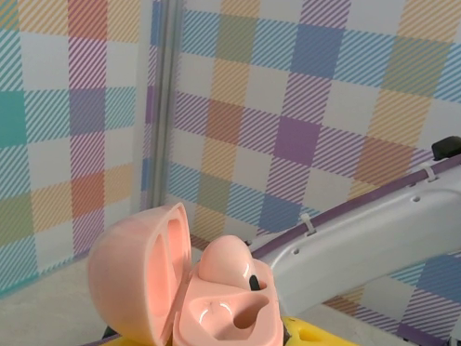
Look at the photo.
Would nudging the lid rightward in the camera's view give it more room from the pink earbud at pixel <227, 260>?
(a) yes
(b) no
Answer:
(b) no
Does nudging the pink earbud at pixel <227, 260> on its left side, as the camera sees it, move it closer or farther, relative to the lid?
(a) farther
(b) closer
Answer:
(a) farther
